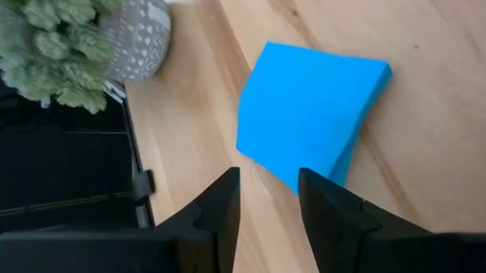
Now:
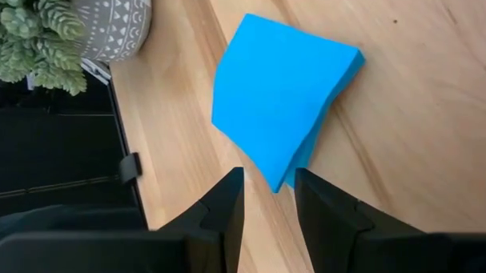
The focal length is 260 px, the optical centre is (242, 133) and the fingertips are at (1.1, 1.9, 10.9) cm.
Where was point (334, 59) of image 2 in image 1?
[362, 75]
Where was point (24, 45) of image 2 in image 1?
[52, 66]
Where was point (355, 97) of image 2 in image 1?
[379, 118]
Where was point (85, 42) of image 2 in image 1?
[108, 63]
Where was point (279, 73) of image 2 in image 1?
[304, 93]
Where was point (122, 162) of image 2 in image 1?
[135, 179]
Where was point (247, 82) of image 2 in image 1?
[271, 103]
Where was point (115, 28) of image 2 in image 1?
[138, 50]
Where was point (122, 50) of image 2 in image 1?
[142, 71]
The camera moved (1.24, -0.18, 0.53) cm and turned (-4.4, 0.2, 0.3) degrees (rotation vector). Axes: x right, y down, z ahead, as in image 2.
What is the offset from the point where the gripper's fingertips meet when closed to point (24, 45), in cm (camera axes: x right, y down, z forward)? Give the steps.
Match in image 1: (52, 66)
Lens distortion: small
Corrected for the turn = (52, 66) rotated by (4.4, -0.2, -0.3) degrees = (46, 45)
Parallax in x = 46 - 24 = 22 px
Pixels from centre = 46 - 242 = -196 px
Depth = (focal length * move right - pixels from centre * move ahead) / parallax = (260 * 1.24 - (-196) * 0.53) / 22 = (322.4 - (-103.88)) / 22 = 426.28 / 22 = 19.4 cm
Right of the camera ~ -16.6 cm
Down from the camera ~ -6.7 cm
From the fingertips = (right, down, depth) - fingertips = (-16.6, -6.7, 19.4) - (1.1, 1.9, 10.9) = (-17.7, -8.6, 8.5) cm
If I closed now, would that point be between the fingertips? no
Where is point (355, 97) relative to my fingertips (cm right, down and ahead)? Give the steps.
Match in image 1: (379, 118)
Lens distortion: small
Corrected for the turn = (379, 118) rotated by (4.4, -0.2, -0.3) degrees = (379, 97)
Parallax in x = 379 - 355 = 24 px
Pixels from centre = 379 - 242 = 137 px
Depth = (focal length * move right - pixels from centre * move ahead) / parallax = (260 * 1.24 - 137 * 0.53) / 24 = (322.4 - 72.61) / 24 = 249.79 / 24 = 10.4 cm
Right of the camera = (x - centre x) * depth / focal length = (355 - 242) * 10.4 / 260 = 4.5 cm
Down from the camera = (y - centre y) * depth / focal length = (97 - 133) * 10.4 / 260 = -1.4 cm
From the fingertips = (right, down, depth) - fingertips = (4.5, -1.4, 10.4) - (1.1, 1.9, 10.9) = (3.4, -3.3, -0.5) cm
If I closed now, would that point be between the fingertips? no
